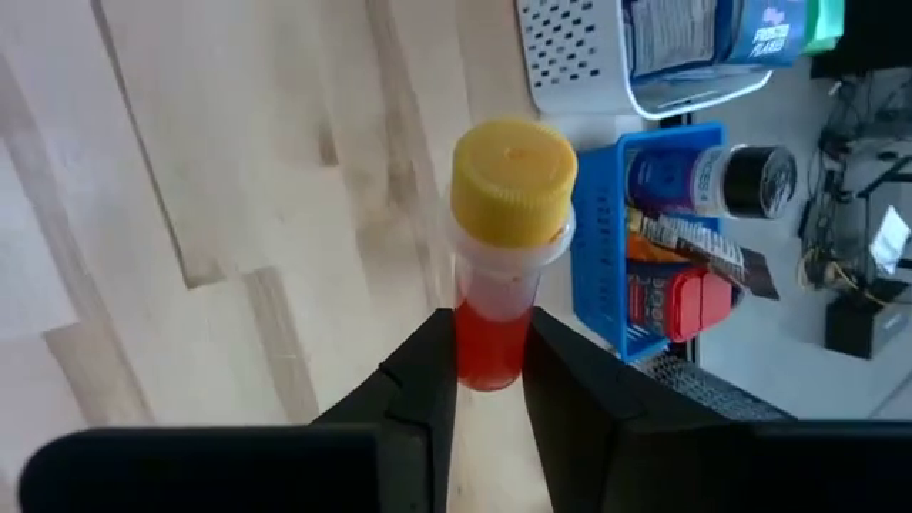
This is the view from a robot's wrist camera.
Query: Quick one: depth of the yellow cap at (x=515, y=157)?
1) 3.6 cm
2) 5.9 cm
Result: 2
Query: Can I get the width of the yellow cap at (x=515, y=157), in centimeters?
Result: 1.5 cm.
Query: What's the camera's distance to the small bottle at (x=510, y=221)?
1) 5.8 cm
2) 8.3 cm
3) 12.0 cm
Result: 1
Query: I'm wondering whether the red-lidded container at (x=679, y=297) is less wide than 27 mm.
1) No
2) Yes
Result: 1
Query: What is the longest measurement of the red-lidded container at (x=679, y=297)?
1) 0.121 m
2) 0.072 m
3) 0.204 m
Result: 2
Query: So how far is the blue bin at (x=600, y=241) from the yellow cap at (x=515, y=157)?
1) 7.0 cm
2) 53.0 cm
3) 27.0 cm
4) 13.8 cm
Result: 3
